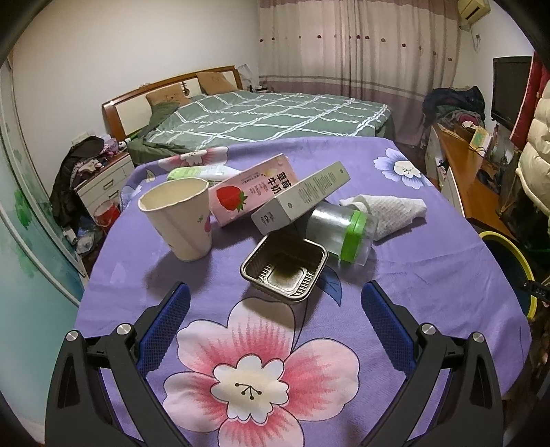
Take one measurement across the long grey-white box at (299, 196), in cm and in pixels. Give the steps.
True size ≈ 3.0 cm
Edges: (292, 186), (309, 210)
Size in the image = sqrt((309 - 292)^2 + (210 - 186)^2) = 29 px
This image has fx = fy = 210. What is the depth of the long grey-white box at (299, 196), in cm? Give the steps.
Depth = focal length * true size / size in the image = 210 * 3.0 / 29 = 21.7 cm
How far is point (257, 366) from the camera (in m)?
0.151
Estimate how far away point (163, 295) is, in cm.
20.6
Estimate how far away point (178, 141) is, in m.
1.165
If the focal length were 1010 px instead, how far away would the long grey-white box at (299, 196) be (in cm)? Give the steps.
Depth = focal length * true size / size in the image = 1010 * 3.0 / 29 = 104.5 cm
